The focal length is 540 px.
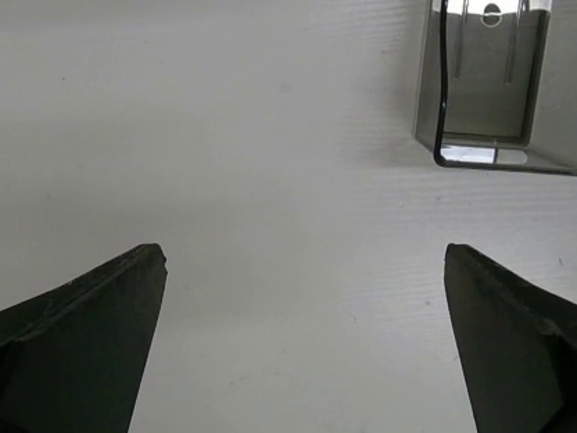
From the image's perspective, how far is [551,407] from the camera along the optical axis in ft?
0.260

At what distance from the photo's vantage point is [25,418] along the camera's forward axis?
0.085m

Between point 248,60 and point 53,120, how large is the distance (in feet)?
0.387

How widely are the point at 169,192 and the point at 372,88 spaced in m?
0.135

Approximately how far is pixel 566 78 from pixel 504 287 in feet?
0.740

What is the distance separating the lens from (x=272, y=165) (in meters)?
0.325

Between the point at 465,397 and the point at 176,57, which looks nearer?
the point at 176,57

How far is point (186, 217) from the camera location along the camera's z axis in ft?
1.092

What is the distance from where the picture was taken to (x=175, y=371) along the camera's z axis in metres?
0.359

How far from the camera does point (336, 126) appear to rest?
0.319 m

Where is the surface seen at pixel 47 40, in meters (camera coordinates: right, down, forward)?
(-0.134, -0.098, 0.306)

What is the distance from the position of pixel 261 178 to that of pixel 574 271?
8.33 inches

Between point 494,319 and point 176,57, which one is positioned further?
point 176,57

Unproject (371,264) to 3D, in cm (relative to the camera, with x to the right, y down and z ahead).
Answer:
(5.2, 3.0, 34.1)

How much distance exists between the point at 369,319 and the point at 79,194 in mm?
195

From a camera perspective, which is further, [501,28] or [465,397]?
[465,397]

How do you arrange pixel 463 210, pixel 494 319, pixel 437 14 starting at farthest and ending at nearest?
pixel 463 210
pixel 437 14
pixel 494 319

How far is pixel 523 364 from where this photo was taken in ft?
0.297

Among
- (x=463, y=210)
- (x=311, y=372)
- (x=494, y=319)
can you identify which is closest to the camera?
(x=494, y=319)

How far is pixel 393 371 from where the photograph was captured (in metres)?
0.361

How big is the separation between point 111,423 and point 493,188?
273 millimetres

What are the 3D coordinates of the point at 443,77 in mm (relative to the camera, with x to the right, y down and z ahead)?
(75, -68, 258)

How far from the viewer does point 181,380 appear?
1.185 feet
